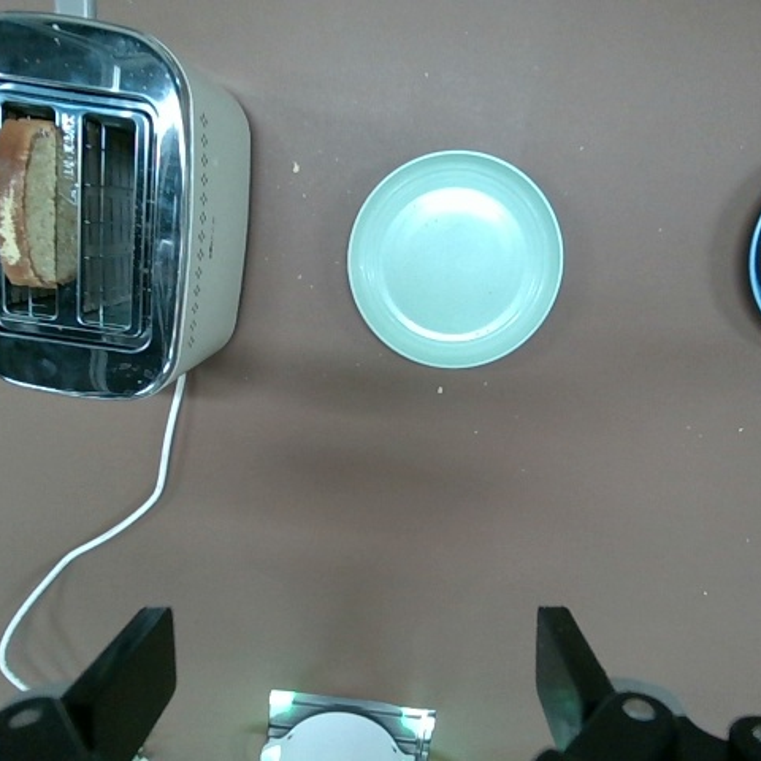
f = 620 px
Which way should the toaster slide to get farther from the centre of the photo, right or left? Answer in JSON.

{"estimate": "left"}

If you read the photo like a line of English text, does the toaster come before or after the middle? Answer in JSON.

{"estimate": "before"}

